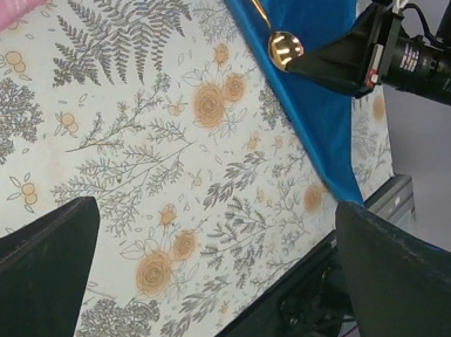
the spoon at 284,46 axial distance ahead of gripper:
34.0 cm
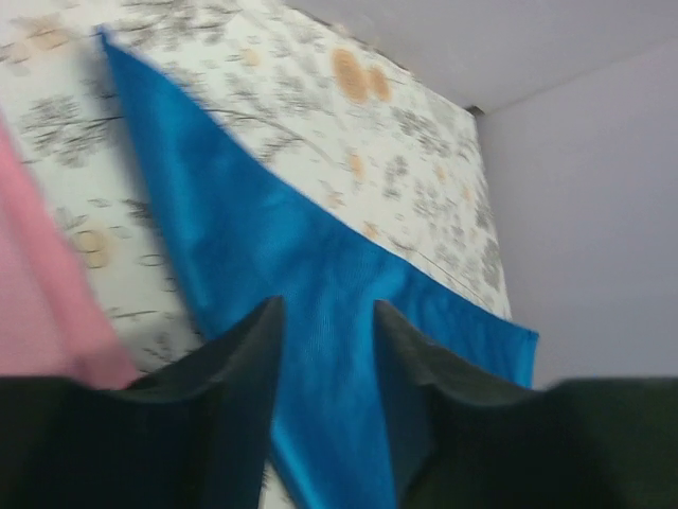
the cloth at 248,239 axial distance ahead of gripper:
4.4 cm
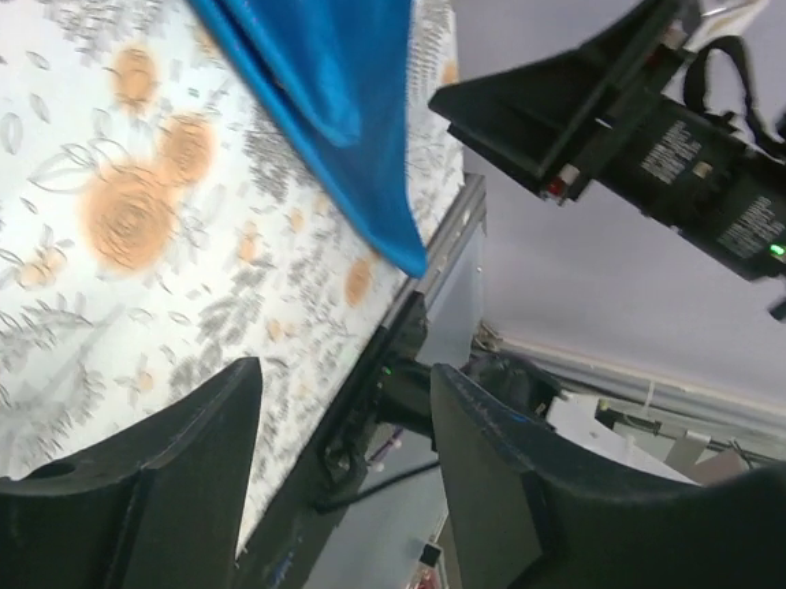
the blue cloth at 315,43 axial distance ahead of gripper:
19.9 cm
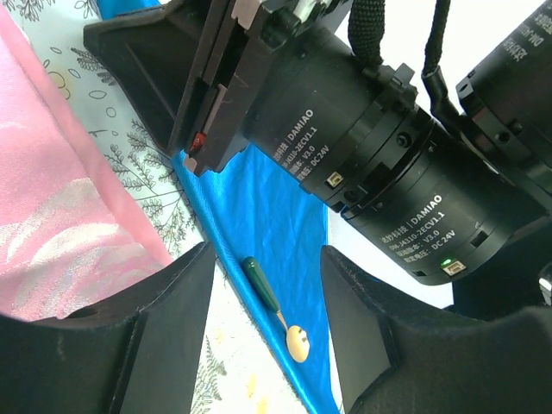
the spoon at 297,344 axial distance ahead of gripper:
4.7 cm
